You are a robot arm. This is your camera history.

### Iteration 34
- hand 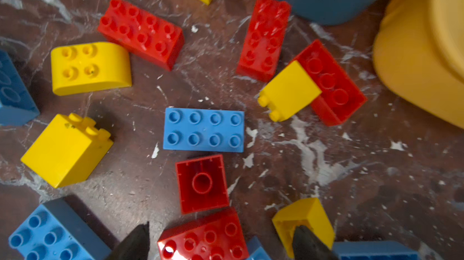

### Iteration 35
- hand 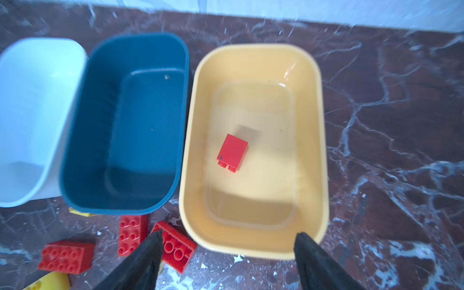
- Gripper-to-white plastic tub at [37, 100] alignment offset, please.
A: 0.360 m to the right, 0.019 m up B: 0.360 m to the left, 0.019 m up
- B
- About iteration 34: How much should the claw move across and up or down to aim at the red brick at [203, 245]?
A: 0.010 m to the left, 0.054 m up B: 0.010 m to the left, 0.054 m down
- B
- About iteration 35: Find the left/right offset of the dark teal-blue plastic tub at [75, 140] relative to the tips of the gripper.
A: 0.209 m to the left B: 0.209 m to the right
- A
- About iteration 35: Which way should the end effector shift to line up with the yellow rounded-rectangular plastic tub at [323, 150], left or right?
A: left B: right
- B
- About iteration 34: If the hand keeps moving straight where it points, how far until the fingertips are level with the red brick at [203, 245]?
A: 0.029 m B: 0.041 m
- A
